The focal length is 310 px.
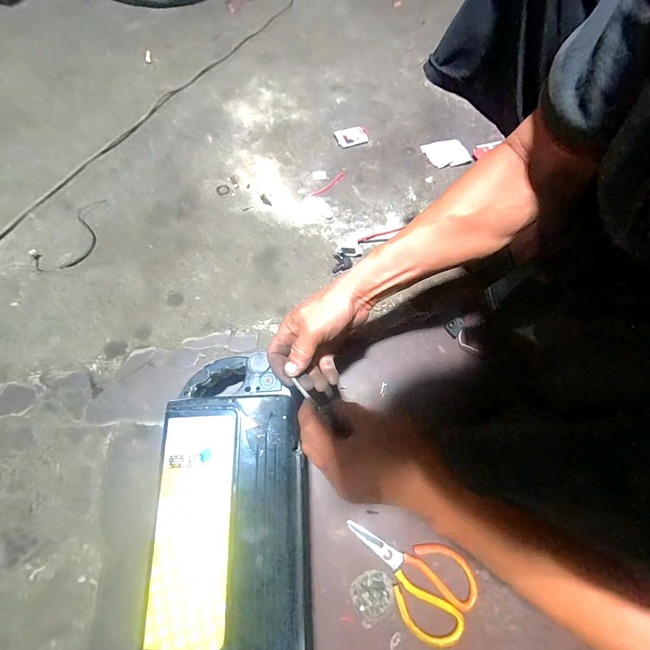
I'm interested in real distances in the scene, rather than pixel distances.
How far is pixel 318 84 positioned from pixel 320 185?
1.144 feet

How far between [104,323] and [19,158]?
549 mm

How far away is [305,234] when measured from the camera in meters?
0.635

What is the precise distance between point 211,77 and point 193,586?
1059 mm

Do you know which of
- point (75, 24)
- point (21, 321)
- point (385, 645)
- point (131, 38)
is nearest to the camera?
point (385, 645)

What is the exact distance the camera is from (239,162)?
73.1cm

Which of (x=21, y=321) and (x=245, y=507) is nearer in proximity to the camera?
(x=245, y=507)

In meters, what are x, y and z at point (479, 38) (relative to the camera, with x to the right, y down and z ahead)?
(0.146, -0.270, 0.294)

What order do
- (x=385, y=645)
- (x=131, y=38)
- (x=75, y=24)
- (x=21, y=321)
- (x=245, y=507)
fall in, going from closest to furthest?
(x=245, y=507) → (x=385, y=645) → (x=21, y=321) → (x=75, y=24) → (x=131, y=38)

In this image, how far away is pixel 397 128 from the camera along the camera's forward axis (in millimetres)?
765

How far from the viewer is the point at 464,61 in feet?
1.022

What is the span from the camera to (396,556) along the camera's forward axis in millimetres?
407

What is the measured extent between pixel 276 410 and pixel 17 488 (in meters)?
0.383

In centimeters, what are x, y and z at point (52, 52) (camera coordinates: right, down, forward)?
(-73.2, -73.2, 83.8)

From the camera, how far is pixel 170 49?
0.911m

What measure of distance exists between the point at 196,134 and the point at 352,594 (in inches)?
37.90

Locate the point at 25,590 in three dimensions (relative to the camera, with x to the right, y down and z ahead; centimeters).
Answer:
(-37.3, 33.0, 38.8)

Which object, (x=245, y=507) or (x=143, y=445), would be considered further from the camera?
(x=143, y=445)

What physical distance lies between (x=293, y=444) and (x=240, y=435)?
62 millimetres

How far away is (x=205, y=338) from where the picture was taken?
50.5cm

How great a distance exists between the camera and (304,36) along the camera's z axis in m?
0.916

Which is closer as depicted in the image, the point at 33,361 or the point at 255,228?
the point at 33,361

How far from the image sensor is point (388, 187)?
694mm
